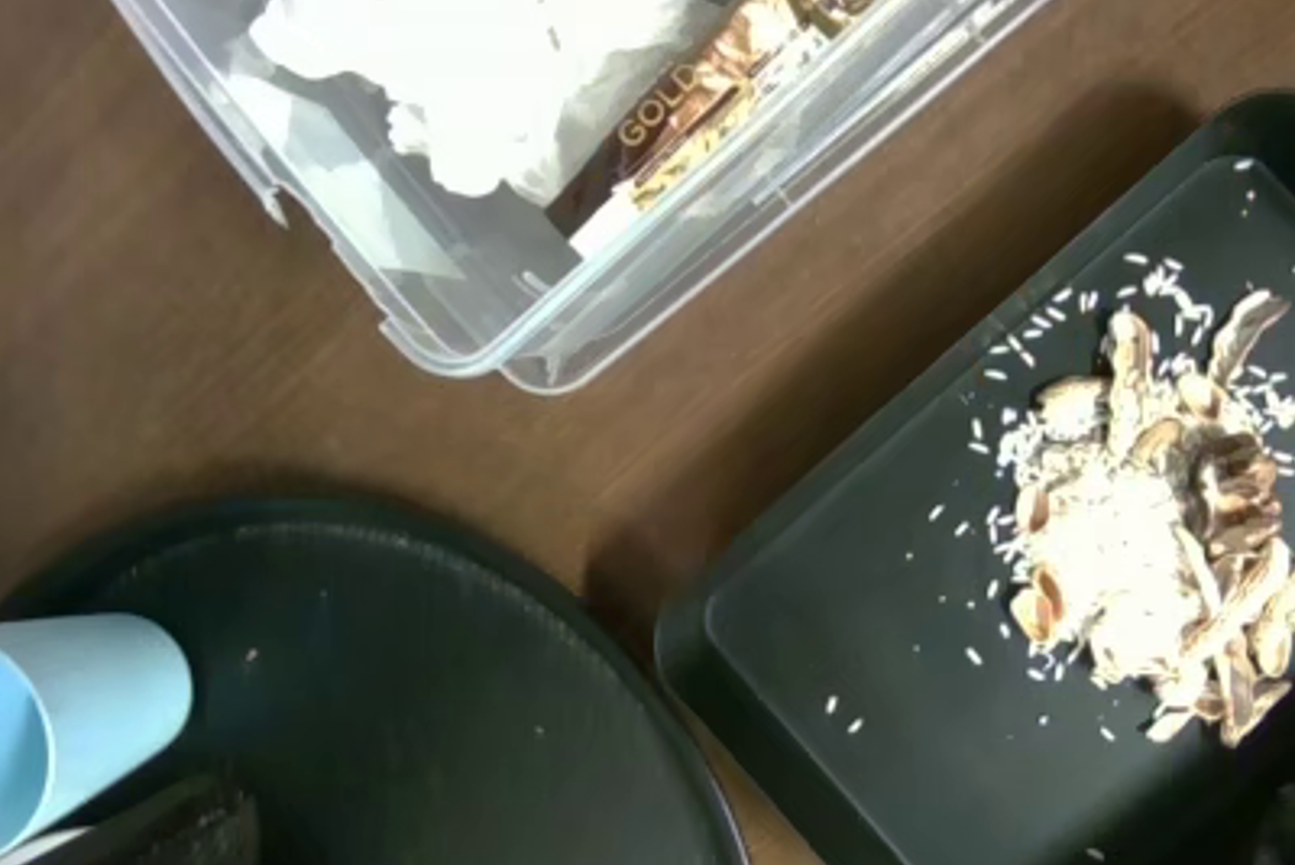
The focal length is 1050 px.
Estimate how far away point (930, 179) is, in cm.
36.8
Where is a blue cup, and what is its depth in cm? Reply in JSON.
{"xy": [4, 714], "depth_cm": 37.0}
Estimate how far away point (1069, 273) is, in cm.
35.6
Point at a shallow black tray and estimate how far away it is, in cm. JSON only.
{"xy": [998, 779], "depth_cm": 36.9}
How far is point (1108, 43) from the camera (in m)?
0.36
